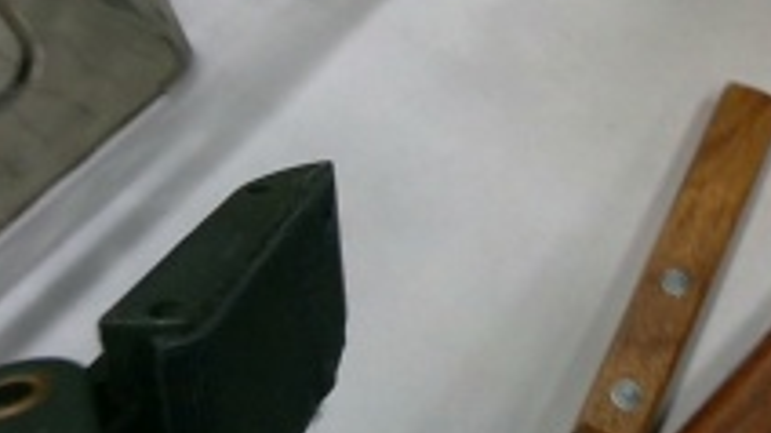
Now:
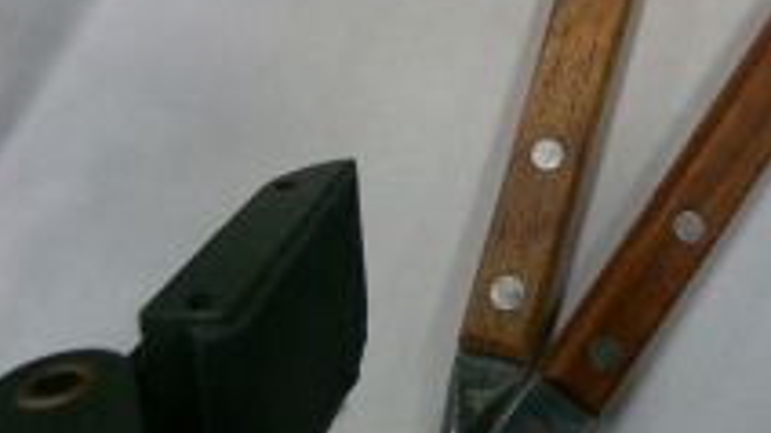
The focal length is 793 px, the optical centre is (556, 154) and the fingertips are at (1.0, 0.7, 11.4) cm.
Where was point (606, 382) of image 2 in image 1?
out of view
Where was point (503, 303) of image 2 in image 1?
[621, 403]
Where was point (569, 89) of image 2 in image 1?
[699, 232]
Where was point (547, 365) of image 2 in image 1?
out of view
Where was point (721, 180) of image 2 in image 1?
out of view
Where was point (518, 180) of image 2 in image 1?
[646, 299]
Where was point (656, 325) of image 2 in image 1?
out of view
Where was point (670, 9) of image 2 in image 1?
out of view
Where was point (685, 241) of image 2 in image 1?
out of view
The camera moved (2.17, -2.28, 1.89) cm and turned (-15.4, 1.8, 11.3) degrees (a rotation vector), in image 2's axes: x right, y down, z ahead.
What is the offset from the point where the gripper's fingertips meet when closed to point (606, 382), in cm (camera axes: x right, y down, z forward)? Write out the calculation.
In image 1: out of view, so can't triangulate
Estimated depth ~ 13.5 cm
Right of the camera = (x - centre x) * depth / focal length = (606 - 556) * 13.5 / 793 = 0.9 cm
Down from the camera = (y - centre y) * depth / focal length = (382 - 154) * 13.5 / 793 = 3.9 cm
Offset = (right, down, depth) - fingertips = (0.9, 3.9, 13.5) - (1.0, 0.7, 11.4) = (-0.1, 3.2, 2.1) cm
Is that point where the fingertips would close? no
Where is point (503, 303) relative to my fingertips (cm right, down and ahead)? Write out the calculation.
In image 1: (621, 403)
Lens distortion: small
Without the rotation = (621, 403) rotated by (15.4, -1.8, -11.3) degrees = (619, 169)
Disparity in y = 169 - 303 = -134 px
Pixels from centre = 169 - 154 = 15 px
Depth = (focal length * move down - pixels from centre * move ahead) / disparity = (793 * (-2.28) - 15 * 1.89) / (-134) = (-1808.04 - 28.35) / (-134) = -1836.39 / (-134) = 13.7 cm
Right of the camera = (x - centre x) * depth / focal length = (503 - 556) * 13.7 / 793 = -0.9 cm
Down from the camera = (y - centre y) * depth / focal length = (303 - 154) * 13.7 / 793 = 2.6 cm
Offset = (right, down, depth) - fingertips = (-0.9, 2.6, 13.7) - (1.0, 0.7, 11.4) = (-1.9, 1.9, 2.3) cm
Is that point where the fingertips would close? no
